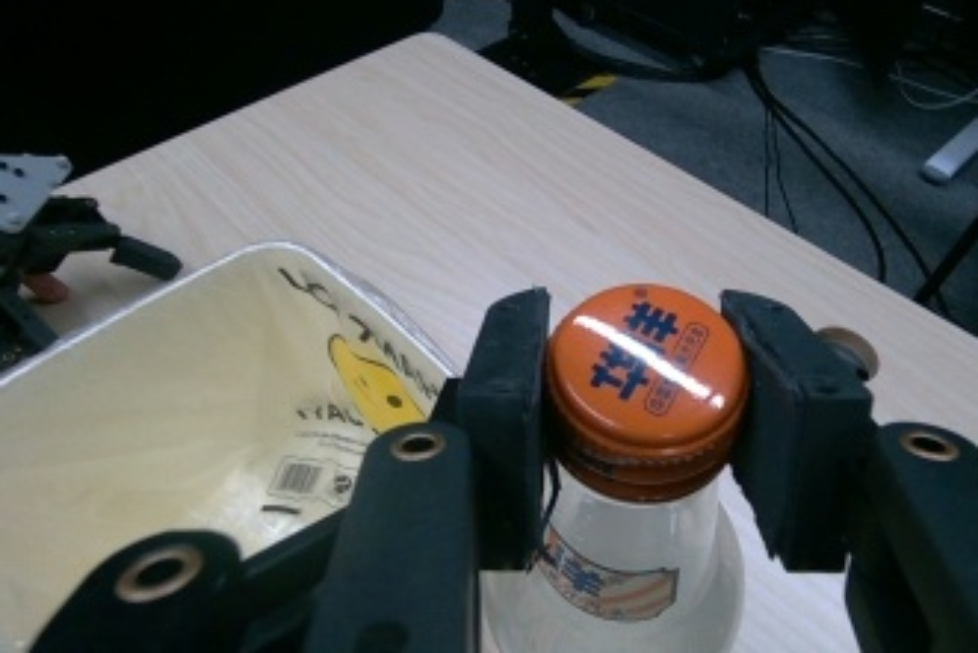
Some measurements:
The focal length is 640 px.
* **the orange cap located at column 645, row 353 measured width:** 2.5 cm
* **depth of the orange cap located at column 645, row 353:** 8.7 cm
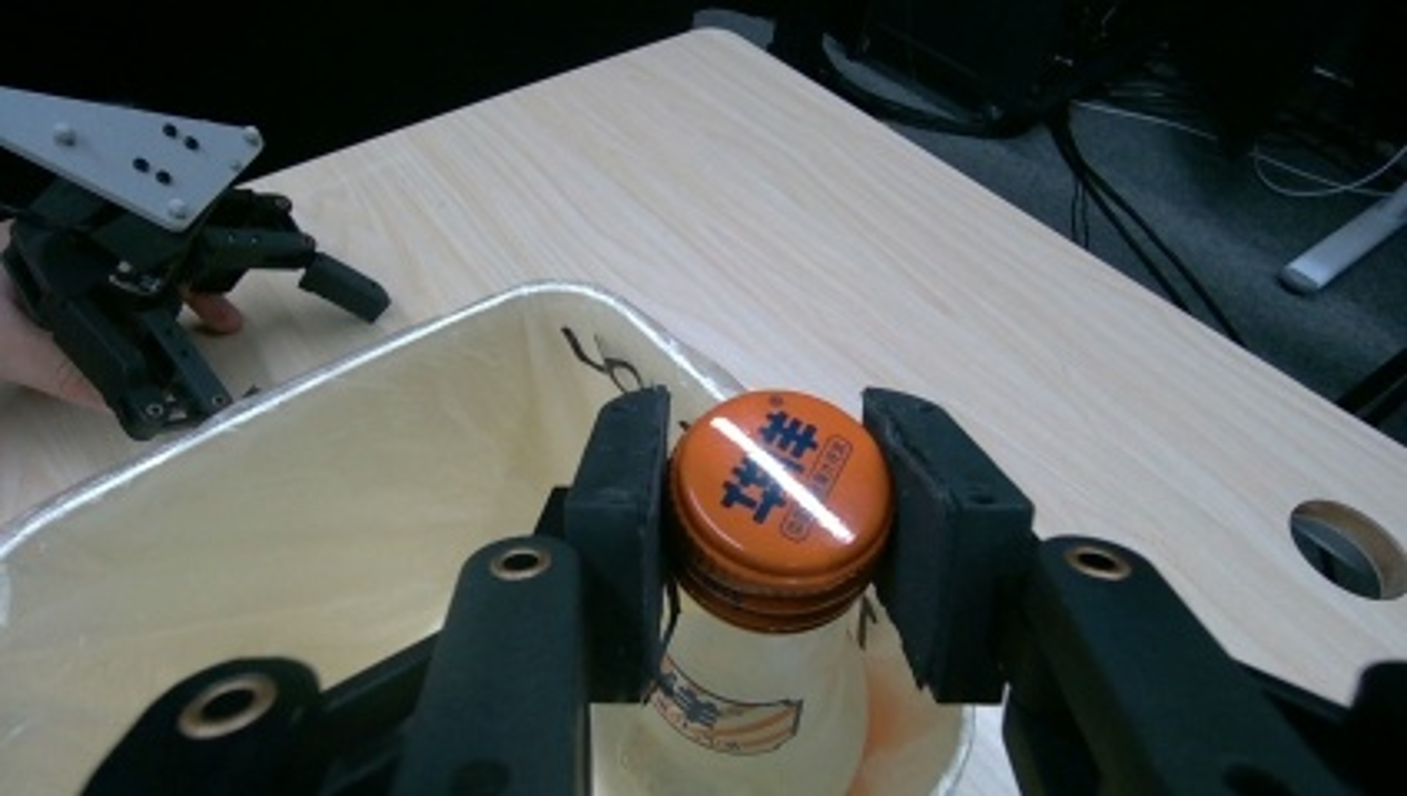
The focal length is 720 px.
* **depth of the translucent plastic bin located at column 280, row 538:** 19.2 cm
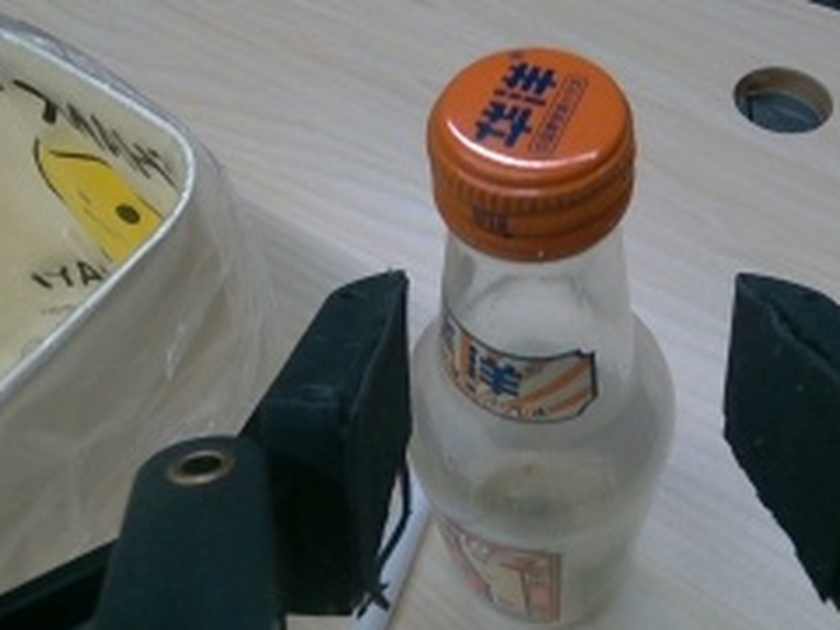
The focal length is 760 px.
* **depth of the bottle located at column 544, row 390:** 12.2 cm
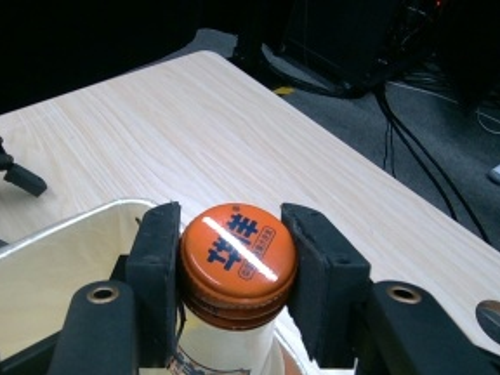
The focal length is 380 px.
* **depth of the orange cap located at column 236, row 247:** 8.6 cm
